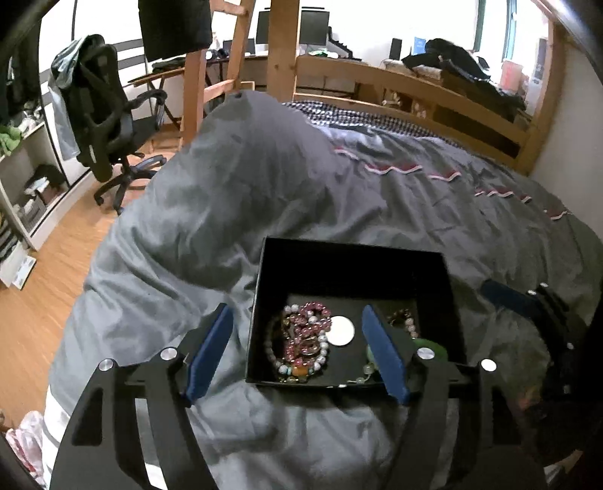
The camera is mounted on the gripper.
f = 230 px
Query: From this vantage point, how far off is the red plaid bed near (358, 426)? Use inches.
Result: not in view
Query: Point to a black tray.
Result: (351, 260)
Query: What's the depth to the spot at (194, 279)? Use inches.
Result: 7.6
